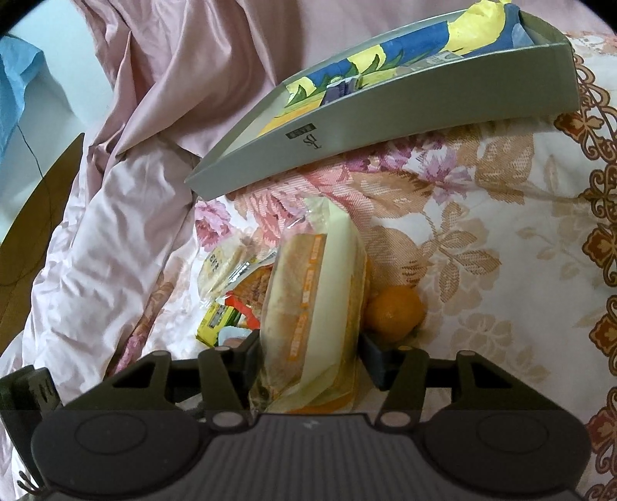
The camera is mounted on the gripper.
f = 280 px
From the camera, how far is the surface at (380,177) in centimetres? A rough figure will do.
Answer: 19 cm
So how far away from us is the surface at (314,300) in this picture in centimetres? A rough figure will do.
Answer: 12 cm
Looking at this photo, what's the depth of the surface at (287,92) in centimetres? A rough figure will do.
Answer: 38 cm
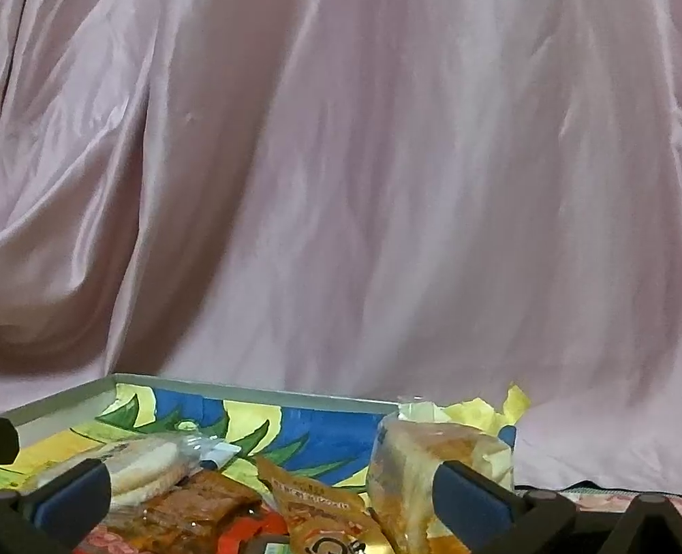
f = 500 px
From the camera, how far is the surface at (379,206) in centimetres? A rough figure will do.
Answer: 46 cm
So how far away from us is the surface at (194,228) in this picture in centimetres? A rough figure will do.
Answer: 50 cm
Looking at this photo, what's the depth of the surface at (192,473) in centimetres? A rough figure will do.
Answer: 22 cm
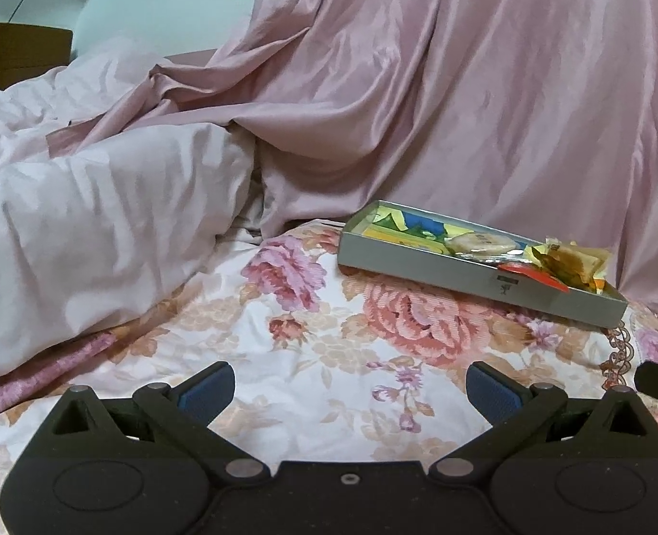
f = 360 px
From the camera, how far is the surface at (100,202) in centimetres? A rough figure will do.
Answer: 25 cm
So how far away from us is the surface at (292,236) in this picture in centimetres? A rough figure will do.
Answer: 45 cm
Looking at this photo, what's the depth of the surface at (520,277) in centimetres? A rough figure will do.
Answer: 33 cm
